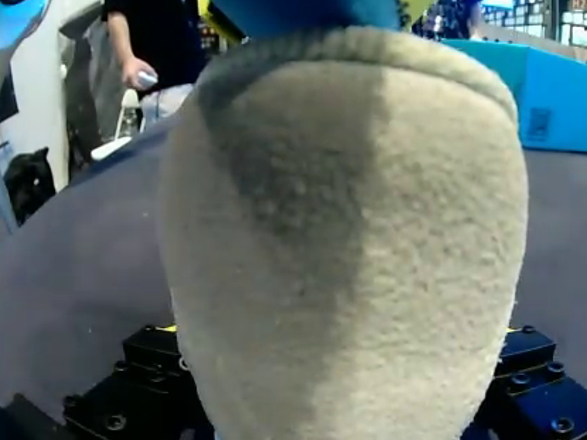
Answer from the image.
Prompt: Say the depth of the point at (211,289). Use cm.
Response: 5.0 cm

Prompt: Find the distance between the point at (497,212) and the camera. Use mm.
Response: 41 mm

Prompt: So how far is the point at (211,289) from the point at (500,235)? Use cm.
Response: 5.1 cm

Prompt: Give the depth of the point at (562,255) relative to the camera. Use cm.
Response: 14.5 cm

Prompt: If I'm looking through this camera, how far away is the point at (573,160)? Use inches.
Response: 10.5 in

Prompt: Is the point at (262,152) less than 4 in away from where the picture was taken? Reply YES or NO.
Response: YES

